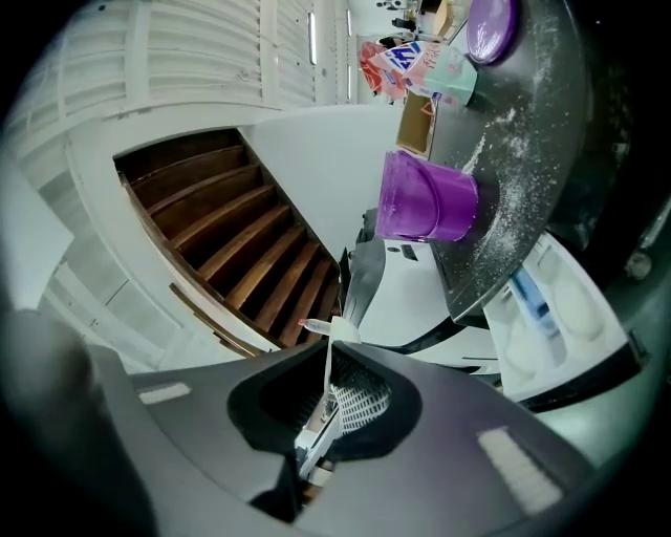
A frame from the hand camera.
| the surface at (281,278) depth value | 56 inches |
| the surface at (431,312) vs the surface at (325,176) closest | the surface at (431,312) |
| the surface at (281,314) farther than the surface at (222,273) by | 12 inches |
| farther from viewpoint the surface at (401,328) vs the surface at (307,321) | the surface at (307,321) |
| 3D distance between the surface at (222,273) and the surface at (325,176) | 48 inches |
